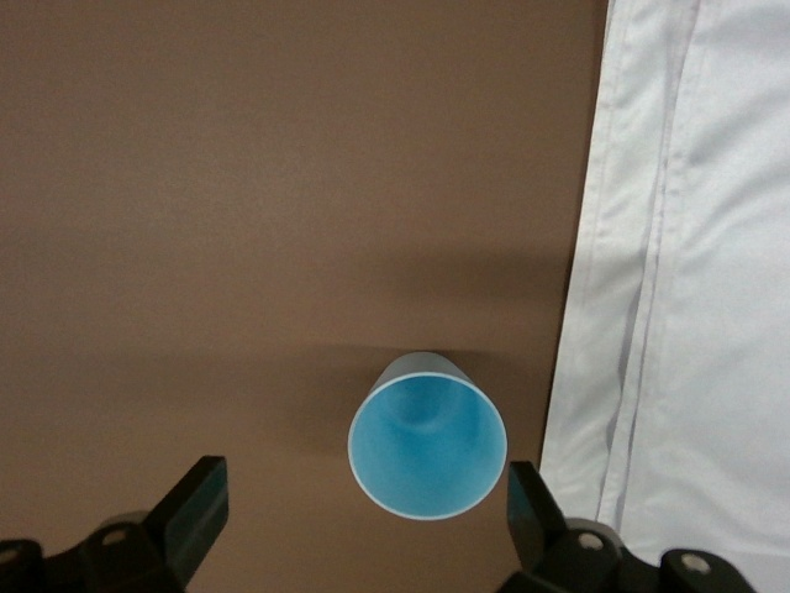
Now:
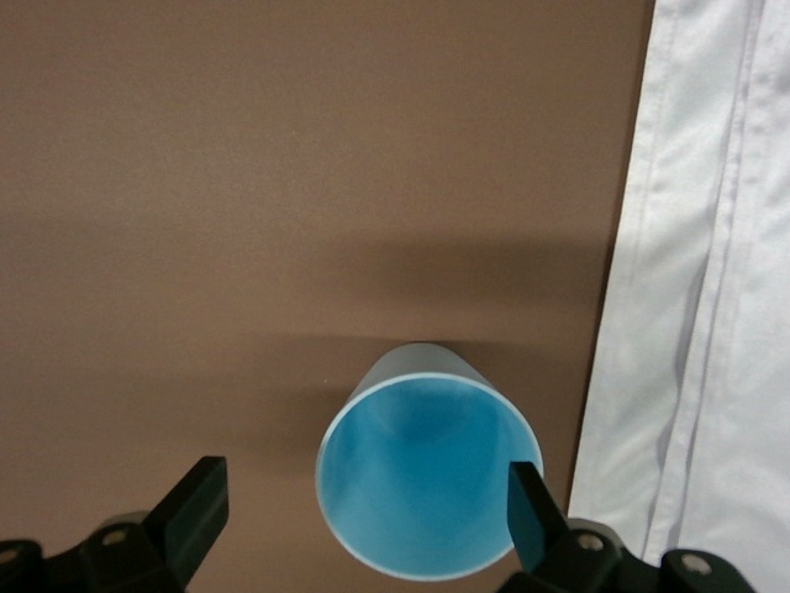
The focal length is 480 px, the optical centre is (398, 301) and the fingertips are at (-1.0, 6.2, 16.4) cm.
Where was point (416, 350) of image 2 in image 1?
[418, 356]
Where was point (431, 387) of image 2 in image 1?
[429, 385]
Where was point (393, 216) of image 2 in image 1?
[397, 233]
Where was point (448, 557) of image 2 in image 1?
[441, 505]
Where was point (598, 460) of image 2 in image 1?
[560, 443]
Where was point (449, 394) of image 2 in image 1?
[444, 391]
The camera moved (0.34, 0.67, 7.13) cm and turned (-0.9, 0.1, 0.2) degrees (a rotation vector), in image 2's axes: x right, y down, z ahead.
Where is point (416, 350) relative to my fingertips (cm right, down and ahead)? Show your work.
Same point in image 1: (418, 356)
Lens distortion: small
Without the rotation = (418, 356) rotated by (0.9, -0.1, -0.2) degrees = (417, 348)
Shift in y = 348 - 350 = -2 px, too small to triangulate
Depth by eye ≈ 21.5 cm
Right of the camera = (x - centre x) * depth / focal length = (416 - 398) * 21.5 / 480 = 0.8 cm
Down from the camera = (y - centre y) * depth / focal length = (350 - 301) * 21.5 / 480 = 2.2 cm
Offset = (right, down, depth) - fingertips = (0.8, 2.2, 21.5) - (-1.0, 6.2, 16.4) = (1.8, -4.0, 5.1) cm
Between the fingers? no
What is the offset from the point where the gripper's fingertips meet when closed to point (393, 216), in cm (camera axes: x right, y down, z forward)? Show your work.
Same point in image 1: (397, 233)
Lens distortion: small
Without the rotation = (397, 233) rotated by (0.9, -0.1, -0.2) degrees = (396, 225)
Shift in y = 225 - 216 = 9 px, too small to triangulate
Depth by eye ≈ 22.8 cm
Right of the camera = (x - centre x) * depth / focal length = (393 - 398) * 22.8 / 480 = -0.2 cm
Down from the camera = (y - centre y) * depth / focal length = (216 - 301) * 22.8 / 480 = -4.0 cm
Offset = (right, down, depth) - fingertips = (-0.2, -4.0, 22.8) - (-1.0, 6.2, 16.4) = (0.8, -10.2, 6.4) cm
Between the fingers? no
